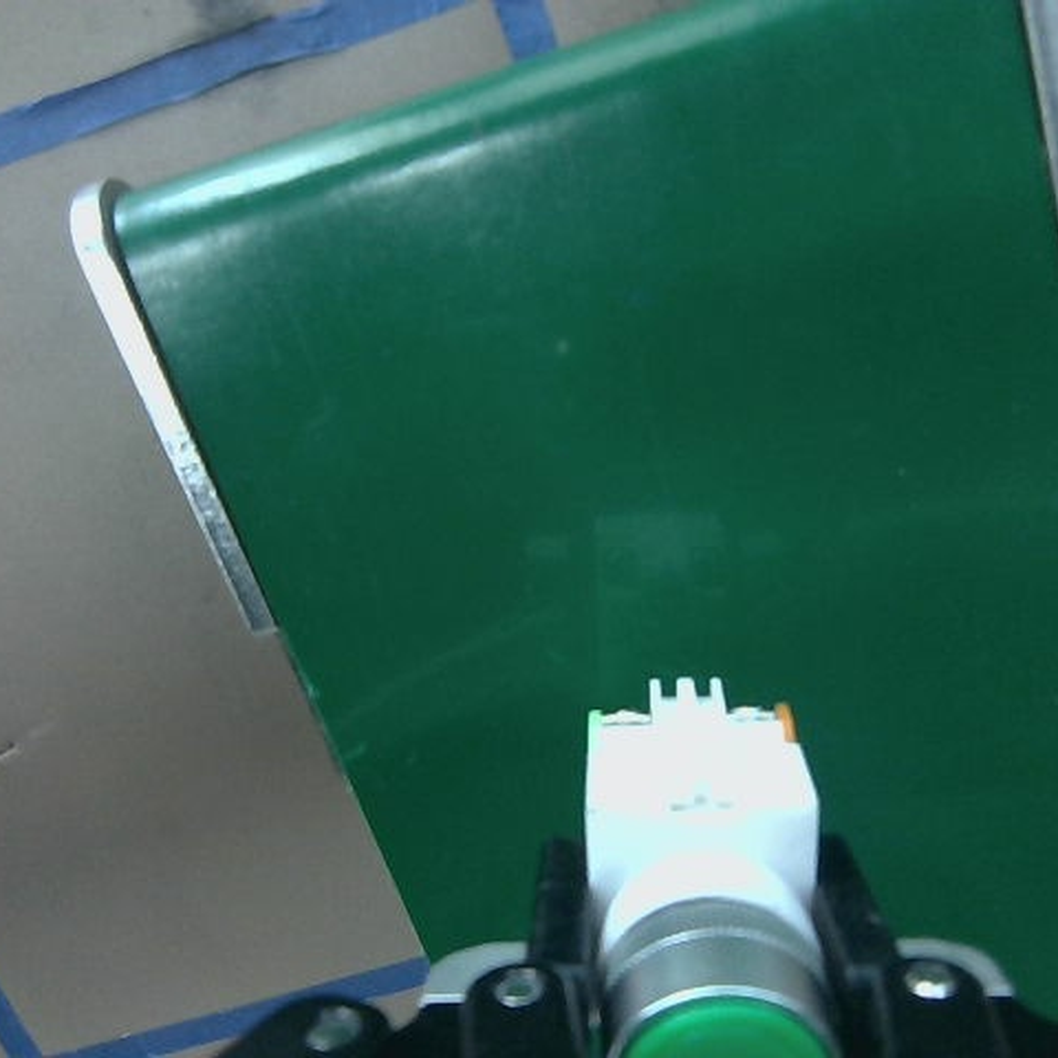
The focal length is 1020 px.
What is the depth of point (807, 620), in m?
0.187
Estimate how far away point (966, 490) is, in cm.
17.9
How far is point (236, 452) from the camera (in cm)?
17.7
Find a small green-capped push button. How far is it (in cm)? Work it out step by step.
Position in the image: (726, 1026)
Opposite edges: (642, 1027), (807, 1027)
Apparent span = 807 - 642 = 165 px
True span: about 1.8 cm
Distance = focal length * true span / apparent span = 1020 * 1.8 / 165 = 11.1 cm
